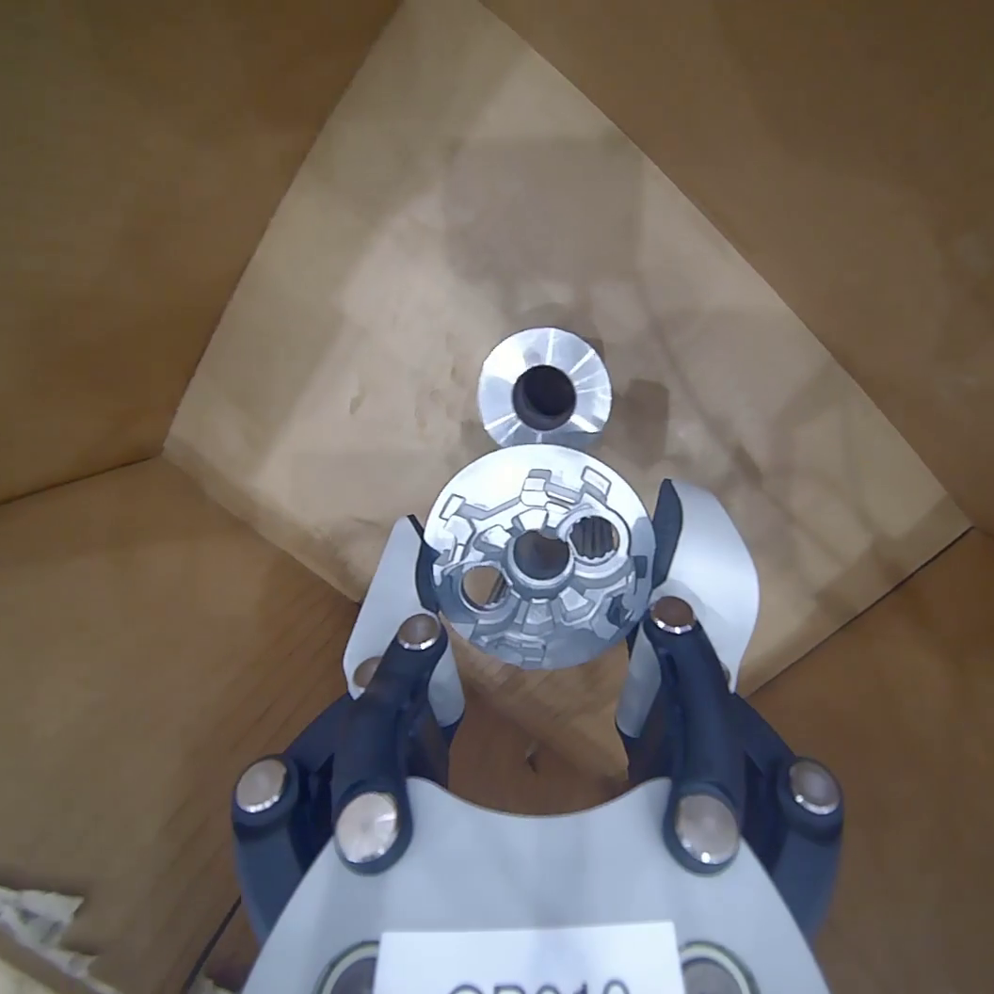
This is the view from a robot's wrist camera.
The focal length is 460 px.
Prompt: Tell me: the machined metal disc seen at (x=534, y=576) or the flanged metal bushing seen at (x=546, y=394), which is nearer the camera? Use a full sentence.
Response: Between the machined metal disc seen at (x=534, y=576) and the flanged metal bushing seen at (x=546, y=394), the lens is nearest to the machined metal disc.

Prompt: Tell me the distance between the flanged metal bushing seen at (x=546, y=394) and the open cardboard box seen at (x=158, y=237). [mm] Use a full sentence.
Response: Taking depth into account, the flanged metal bushing seen at (x=546, y=394) and the open cardboard box seen at (x=158, y=237) are 126 mm apart.

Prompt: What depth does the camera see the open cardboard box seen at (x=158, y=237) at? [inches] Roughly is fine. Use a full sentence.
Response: The depth of the open cardboard box seen at (x=158, y=237) is 5 in.

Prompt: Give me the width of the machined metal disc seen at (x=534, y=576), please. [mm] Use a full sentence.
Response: Measured across, the machined metal disc seen at (x=534, y=576) comes to 52 mm.

